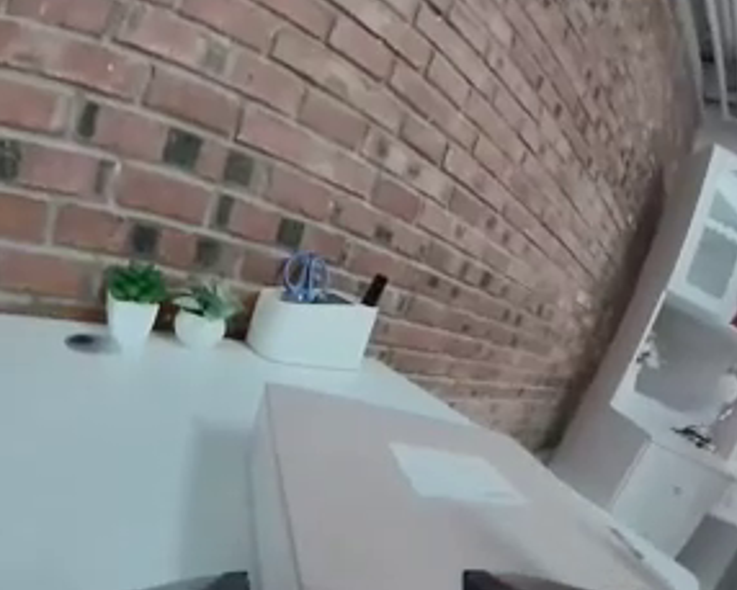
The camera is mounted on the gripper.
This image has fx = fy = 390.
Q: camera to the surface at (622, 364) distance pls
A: 1.476 m
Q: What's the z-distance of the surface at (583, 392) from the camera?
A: 1.975 m
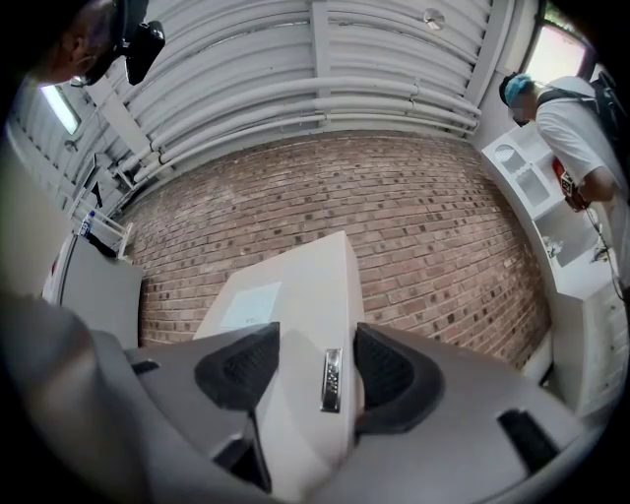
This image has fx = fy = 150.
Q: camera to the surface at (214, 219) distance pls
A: 0.826 m
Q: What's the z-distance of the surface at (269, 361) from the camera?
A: 0.081 m
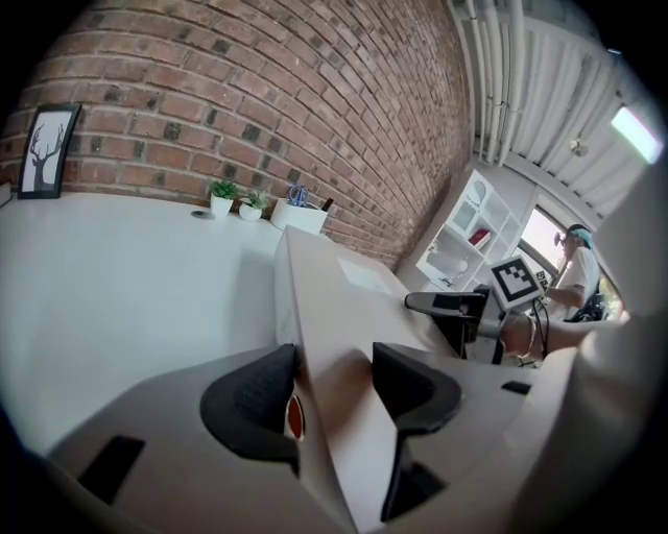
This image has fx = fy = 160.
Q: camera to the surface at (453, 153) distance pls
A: 1.197 m
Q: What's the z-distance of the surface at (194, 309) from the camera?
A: 0.139 m
